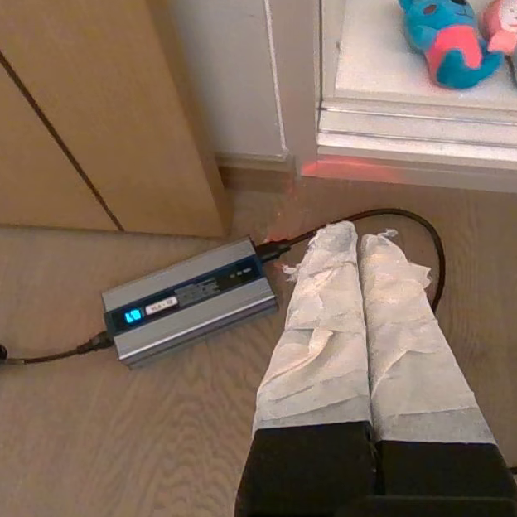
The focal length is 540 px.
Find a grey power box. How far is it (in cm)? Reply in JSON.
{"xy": [210, 292], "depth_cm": 73.2}
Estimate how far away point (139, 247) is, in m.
0.820
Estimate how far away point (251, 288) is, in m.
0.733
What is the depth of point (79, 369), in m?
0.745
